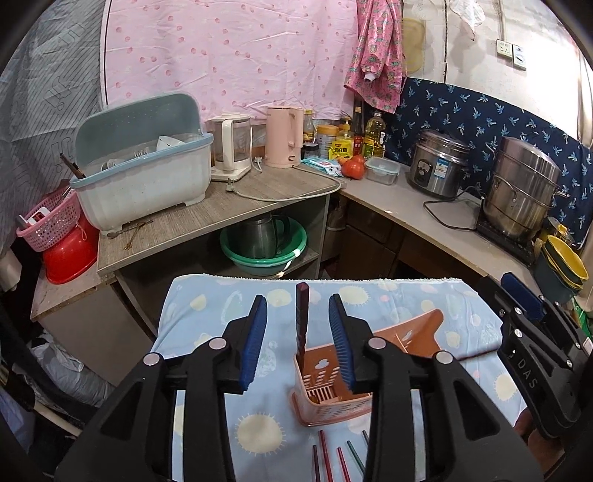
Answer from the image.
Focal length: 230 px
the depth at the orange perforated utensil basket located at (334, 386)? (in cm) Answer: 27.8
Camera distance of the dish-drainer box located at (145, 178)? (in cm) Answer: 44.3
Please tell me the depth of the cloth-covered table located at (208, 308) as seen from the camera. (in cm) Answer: 38.4
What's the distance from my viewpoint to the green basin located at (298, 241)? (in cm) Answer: 89.1
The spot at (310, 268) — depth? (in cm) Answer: 104.6
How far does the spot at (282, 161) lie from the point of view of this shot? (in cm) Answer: 85.9
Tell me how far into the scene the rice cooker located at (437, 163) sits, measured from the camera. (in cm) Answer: 73.4
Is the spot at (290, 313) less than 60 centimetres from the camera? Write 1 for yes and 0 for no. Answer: 1
